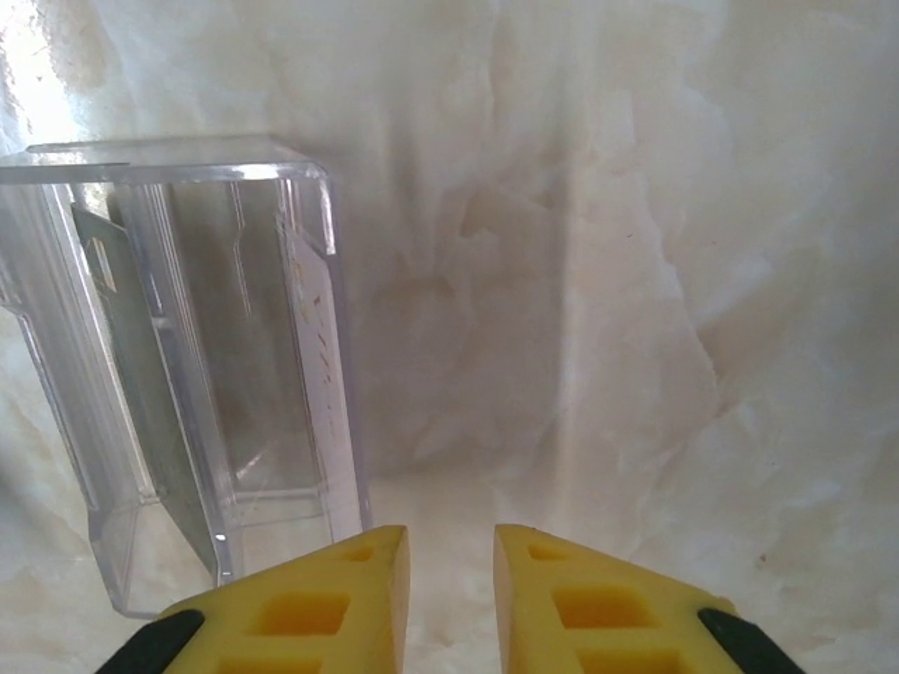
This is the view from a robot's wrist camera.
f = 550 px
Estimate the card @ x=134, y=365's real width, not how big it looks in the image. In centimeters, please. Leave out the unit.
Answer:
1.4
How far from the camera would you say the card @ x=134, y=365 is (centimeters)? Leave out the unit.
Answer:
15.4
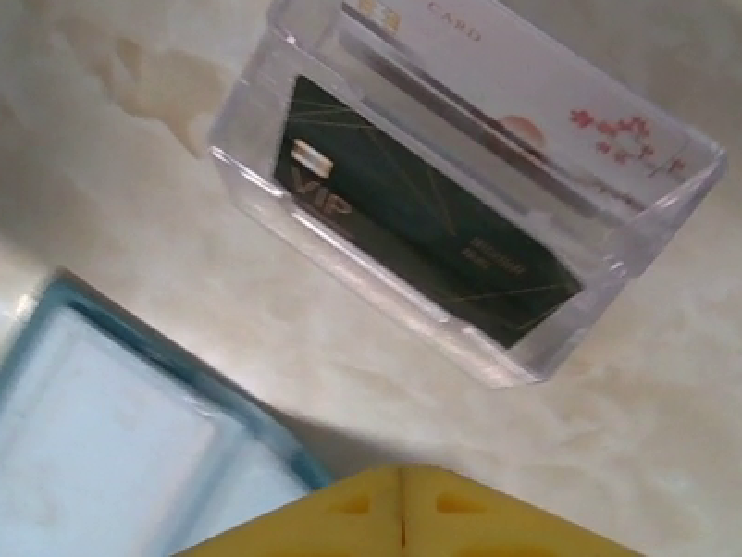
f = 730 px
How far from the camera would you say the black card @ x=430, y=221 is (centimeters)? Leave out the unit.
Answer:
18.6
